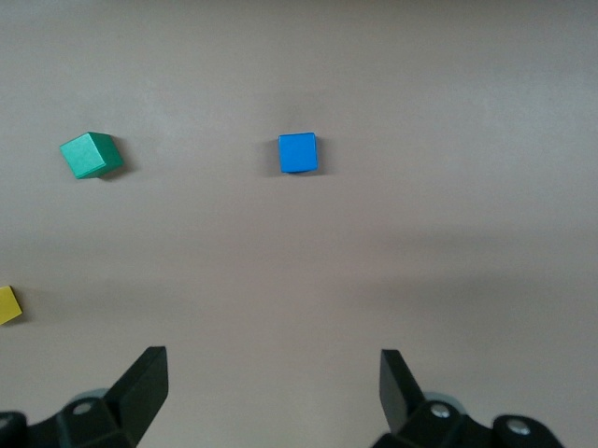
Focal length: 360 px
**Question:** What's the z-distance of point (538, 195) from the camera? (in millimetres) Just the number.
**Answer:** 535

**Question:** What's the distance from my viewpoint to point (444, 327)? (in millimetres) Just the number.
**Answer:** 574

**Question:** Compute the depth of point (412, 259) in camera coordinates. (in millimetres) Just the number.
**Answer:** 554

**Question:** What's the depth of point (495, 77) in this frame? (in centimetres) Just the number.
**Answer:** 50.7

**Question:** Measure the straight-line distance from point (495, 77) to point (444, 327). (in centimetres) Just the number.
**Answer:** 38.0

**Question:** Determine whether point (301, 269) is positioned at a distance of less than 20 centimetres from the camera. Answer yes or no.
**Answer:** no

